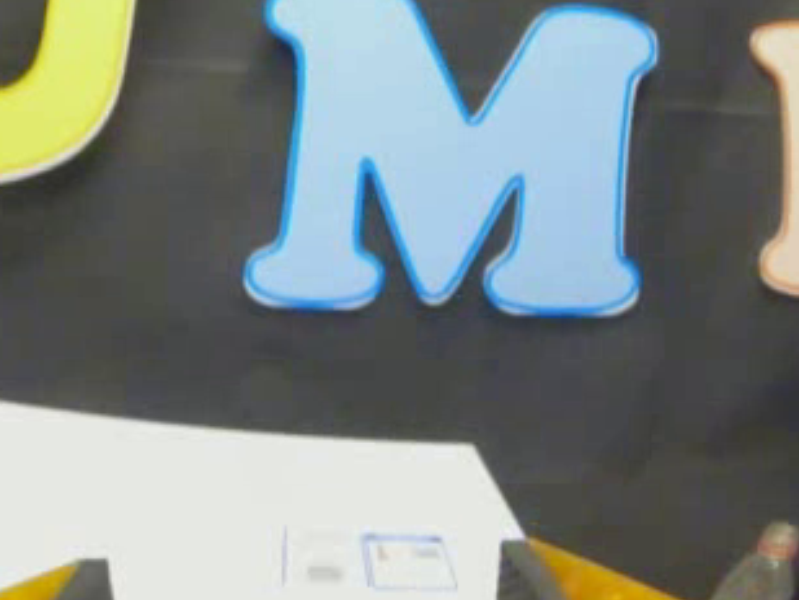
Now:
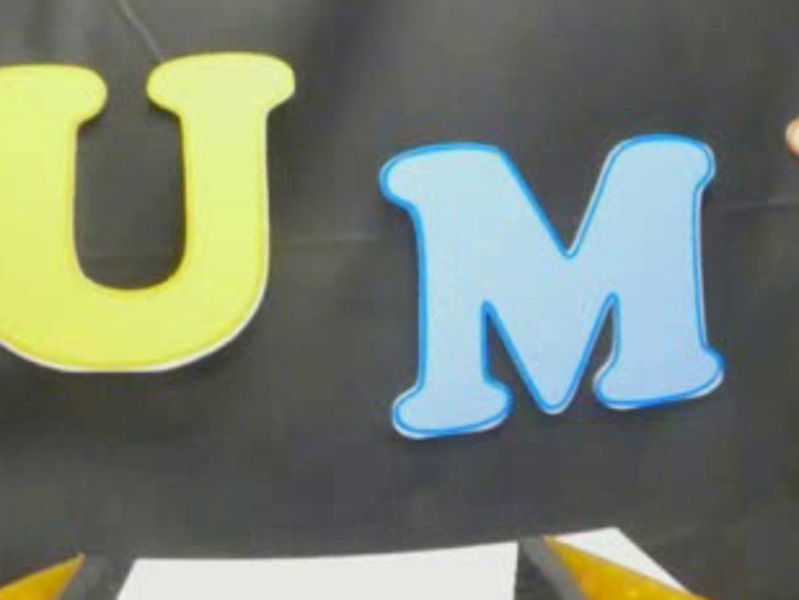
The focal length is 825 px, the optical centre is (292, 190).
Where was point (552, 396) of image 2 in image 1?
[432, 283]
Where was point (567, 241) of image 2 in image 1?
[472, 107]
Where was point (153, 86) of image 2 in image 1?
out of view
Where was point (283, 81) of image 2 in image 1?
out of view
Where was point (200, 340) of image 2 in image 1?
[38, 152]
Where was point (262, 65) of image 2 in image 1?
out of view
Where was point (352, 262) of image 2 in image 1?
[223, 94]
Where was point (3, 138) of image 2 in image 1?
out of view
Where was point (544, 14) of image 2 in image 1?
out of view
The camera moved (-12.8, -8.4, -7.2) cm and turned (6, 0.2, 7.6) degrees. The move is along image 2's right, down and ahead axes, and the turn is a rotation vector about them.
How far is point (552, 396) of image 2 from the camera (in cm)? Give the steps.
In image 1: (432, 283)
Lens distortion: too large to triangulate
Estimated depth ≈ 77.7 cm
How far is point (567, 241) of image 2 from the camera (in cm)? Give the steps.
In image 1: (472, 107)
Lens distortion: too large to triangulate
Estimated depth ≈ 80.6 cm
